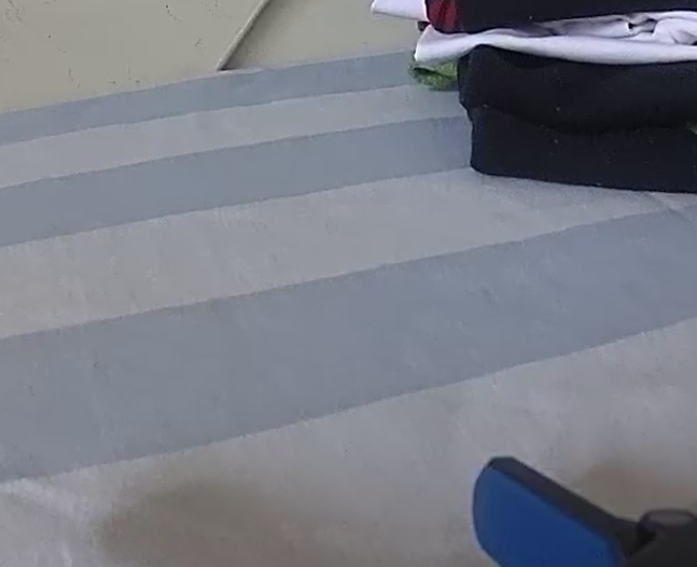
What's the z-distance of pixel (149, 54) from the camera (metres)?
0.423
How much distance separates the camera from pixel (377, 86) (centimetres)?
40.0
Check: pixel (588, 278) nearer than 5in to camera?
no
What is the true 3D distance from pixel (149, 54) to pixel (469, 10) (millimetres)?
189
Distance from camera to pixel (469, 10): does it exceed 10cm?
yes
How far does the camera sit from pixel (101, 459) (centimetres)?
17.9
